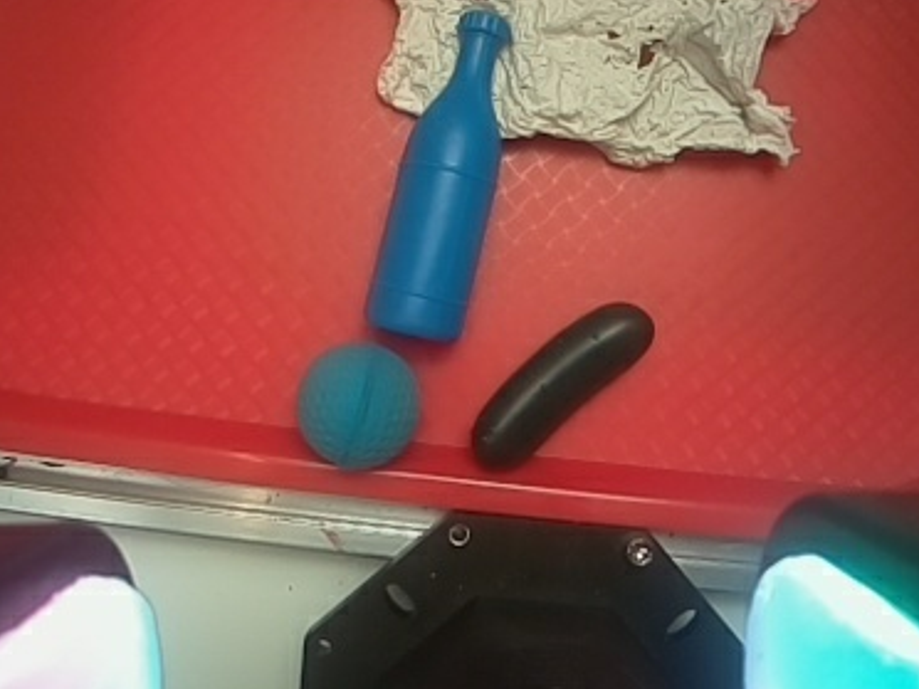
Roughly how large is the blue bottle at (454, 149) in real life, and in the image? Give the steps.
Physical size ~ 10.9 cm
Edges: (410, 334), (488, 12)
Apparent size = sqrt((488 - 410)**2 + (334 - 12)**2) = 331 px
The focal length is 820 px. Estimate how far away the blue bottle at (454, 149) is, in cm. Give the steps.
Distance from the camera = focal length * physical size / apparent size = 820 * 10.9 / 331 = 27.0 cm
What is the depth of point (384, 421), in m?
0.253
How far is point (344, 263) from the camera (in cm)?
28.9
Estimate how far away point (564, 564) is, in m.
0.264
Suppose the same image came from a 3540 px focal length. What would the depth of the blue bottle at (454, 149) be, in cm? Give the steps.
Distance from the camera = focal length * physical size / apparent size = 3540 * 10.9 / 331 = 116.6 cm
